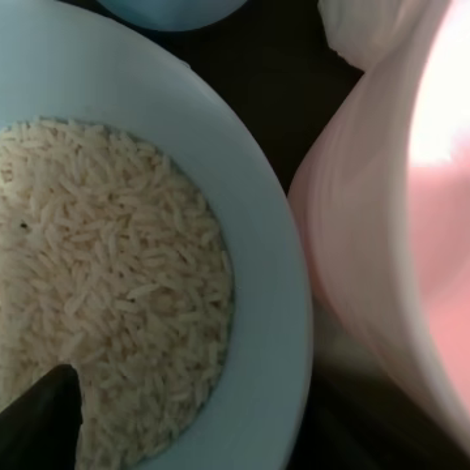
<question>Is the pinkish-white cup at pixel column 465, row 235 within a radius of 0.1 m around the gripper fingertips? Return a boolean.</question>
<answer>True</answer>
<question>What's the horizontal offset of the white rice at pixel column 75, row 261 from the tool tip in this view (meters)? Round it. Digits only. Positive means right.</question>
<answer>-0.03</answer>
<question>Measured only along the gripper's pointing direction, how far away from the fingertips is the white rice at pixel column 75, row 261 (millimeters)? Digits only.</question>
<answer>25</answer>
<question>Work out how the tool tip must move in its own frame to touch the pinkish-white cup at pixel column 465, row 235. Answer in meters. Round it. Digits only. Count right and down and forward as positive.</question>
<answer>[0.08, -0.02, 0.03]</answer>
